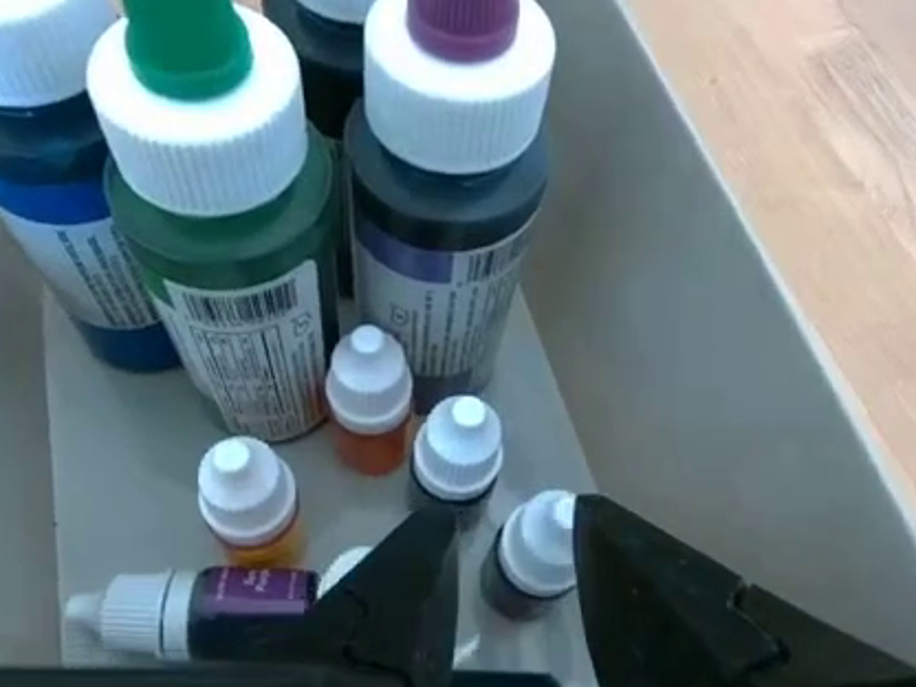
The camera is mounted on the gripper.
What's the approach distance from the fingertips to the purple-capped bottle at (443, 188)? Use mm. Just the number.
20
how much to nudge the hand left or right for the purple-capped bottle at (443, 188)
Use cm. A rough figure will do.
left by 1
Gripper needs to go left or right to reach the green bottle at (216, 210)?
left
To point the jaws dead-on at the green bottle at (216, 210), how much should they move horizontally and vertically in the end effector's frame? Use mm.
left by 43 and up by 45
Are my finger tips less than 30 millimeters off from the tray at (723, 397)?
no
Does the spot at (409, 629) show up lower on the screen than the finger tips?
yes
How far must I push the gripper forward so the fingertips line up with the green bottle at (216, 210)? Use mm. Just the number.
6
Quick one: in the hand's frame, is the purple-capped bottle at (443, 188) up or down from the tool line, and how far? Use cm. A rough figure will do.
up by 5
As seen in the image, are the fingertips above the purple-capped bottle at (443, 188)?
no
